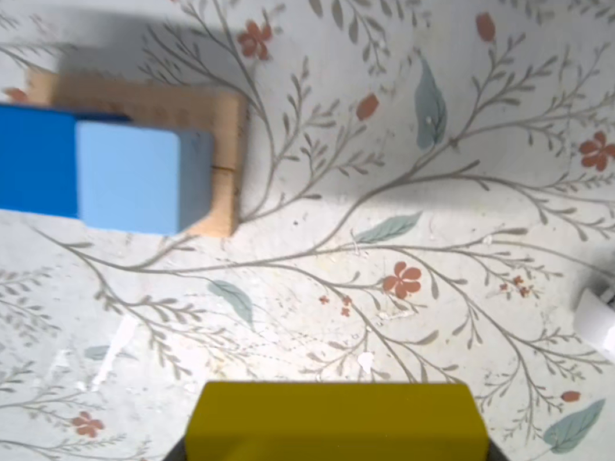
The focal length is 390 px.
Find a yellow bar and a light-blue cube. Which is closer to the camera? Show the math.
Yellow bar: pixel (309, 460), depth ≈ 7.8 cm
Light-blue cube: pixel (143, 167), depth ≈ 11.4 cm
Comparison: 7.8 < 11.4
Closer: yellow bar
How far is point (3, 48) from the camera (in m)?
0.15
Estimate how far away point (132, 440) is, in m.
0.19
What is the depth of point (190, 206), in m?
0.13
